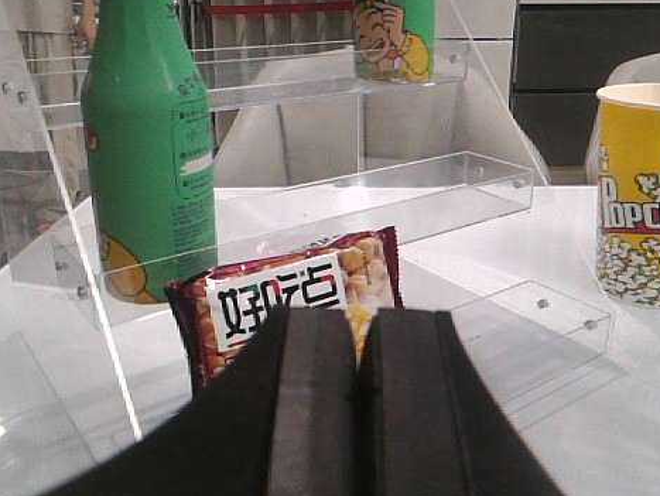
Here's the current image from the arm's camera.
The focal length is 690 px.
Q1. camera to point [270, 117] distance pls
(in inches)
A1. I'd say 40.2 inches.

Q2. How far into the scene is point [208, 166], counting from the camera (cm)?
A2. 38.6 centimeters from the camera.

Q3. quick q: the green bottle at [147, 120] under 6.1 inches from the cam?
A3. No.

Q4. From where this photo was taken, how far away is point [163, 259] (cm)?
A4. I'd estimate 37.9 centimeters.

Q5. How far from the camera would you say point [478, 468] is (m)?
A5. Close to 0.077 meters.

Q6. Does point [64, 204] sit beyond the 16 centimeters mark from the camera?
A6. Yes.

